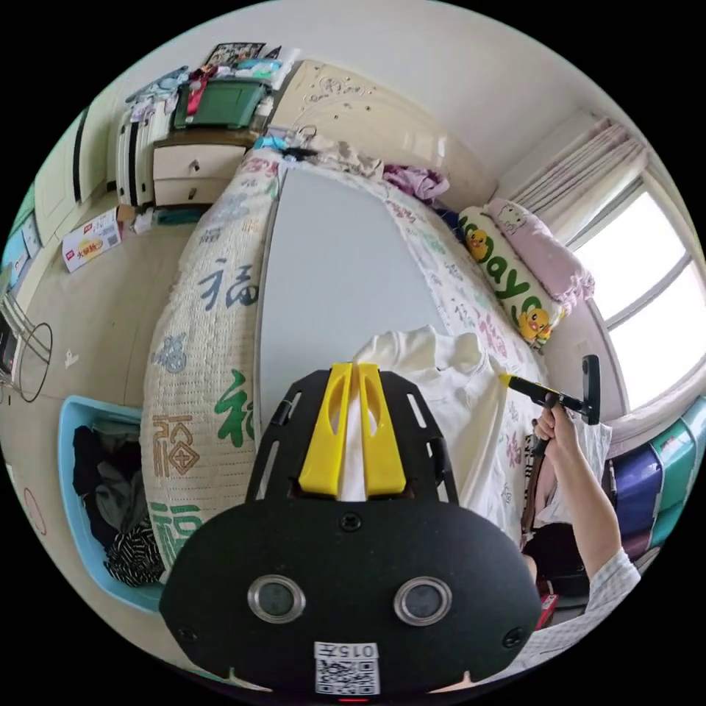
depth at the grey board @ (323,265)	17 inches
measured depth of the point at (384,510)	2 inches
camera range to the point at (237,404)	10 inches
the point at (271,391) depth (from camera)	11 inches
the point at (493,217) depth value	40 inches
